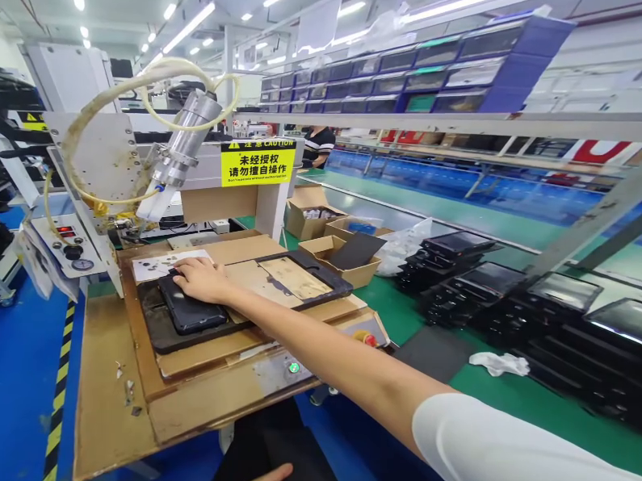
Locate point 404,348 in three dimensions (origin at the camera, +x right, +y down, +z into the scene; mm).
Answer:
(177, 326, 642)

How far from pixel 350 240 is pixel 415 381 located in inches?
23.52

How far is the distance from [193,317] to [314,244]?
1.690 feet

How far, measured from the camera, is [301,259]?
62.0cm

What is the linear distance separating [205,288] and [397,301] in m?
0.602

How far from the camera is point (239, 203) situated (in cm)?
76.7

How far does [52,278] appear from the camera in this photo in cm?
41.2

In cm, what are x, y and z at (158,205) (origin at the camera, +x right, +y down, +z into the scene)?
(-26.8, -8.2, 37.3)

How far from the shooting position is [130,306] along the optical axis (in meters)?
0.431

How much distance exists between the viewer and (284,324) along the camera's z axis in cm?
34.0

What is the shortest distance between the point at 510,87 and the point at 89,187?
1072mm

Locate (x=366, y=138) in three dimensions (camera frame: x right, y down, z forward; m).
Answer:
(1.160, -3.890, 8.429)

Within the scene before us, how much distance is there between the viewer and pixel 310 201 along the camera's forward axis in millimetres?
1121

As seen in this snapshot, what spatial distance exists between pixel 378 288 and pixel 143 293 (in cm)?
69.9

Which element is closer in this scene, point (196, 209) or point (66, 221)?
point (66, 221)

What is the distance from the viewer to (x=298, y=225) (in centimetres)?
104.8

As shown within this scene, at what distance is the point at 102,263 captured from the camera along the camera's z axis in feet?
1.621

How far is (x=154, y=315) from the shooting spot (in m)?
0.359

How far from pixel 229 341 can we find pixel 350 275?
1.349 feet

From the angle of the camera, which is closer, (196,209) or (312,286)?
(312,286)
